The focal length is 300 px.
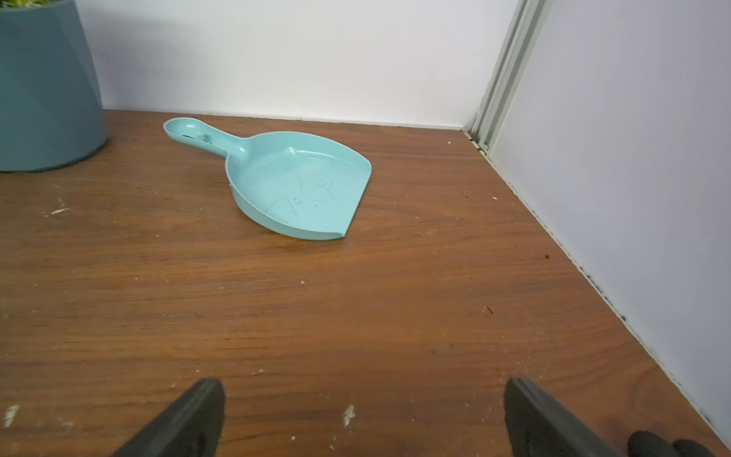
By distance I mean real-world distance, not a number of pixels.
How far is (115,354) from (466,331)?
228 millimetres

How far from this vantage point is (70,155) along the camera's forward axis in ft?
0.91

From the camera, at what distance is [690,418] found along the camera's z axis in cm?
20.8

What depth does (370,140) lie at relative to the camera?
1.440ft

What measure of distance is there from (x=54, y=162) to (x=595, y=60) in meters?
0.57

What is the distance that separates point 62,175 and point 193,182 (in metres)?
0.12

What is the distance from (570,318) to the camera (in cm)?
25.3

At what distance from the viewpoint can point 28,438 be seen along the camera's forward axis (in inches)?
5.41

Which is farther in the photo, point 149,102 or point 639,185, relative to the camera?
point 149,102

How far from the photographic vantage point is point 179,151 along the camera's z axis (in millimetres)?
345

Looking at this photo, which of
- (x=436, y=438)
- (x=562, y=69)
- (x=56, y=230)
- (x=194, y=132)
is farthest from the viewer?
(x=562, y=69)

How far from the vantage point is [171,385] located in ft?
0.54

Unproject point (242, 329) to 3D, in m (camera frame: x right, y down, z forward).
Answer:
(-0.081, 0.062, 0.197)

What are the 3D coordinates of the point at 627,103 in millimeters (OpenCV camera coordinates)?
(263, -119, 324)

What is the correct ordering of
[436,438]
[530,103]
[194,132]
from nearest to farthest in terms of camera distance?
[436,438]
[194,132]
[530,103]

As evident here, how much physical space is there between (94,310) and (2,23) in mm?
207

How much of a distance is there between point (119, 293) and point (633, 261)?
0.44m

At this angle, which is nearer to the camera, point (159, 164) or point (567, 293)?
point (567, 293)

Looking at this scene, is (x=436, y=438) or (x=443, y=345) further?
(x=443, y=345)

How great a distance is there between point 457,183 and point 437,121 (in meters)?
0.17

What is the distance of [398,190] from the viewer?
0.35 m

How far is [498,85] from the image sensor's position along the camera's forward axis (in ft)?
1.60

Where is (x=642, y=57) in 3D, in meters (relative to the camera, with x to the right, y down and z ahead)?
(0.267, -0.156, 0.311)
